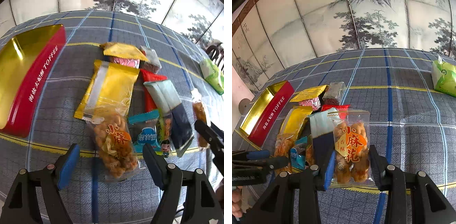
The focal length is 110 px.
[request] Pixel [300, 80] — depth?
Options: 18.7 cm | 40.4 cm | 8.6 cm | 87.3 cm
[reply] 40.4 cm
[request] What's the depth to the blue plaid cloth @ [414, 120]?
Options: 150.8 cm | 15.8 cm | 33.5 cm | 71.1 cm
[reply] 15.8 cm
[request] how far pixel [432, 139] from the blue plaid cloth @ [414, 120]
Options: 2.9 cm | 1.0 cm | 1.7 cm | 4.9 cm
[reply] 4.9 cm
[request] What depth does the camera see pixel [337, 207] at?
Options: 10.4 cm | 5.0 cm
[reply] 10.4 cm
